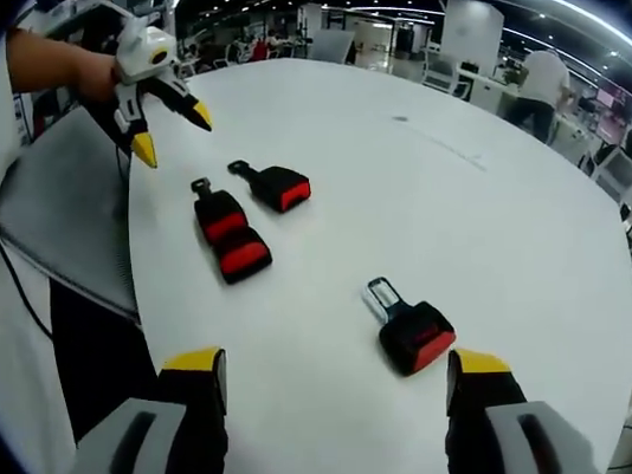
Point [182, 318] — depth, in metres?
0.199 metres

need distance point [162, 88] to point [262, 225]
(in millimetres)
252 millimetres

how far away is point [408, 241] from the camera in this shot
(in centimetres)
27.1 centimetres

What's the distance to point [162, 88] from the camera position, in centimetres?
25.7 centimetres

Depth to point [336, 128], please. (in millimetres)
500 millimetres

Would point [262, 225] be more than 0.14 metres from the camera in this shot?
yep

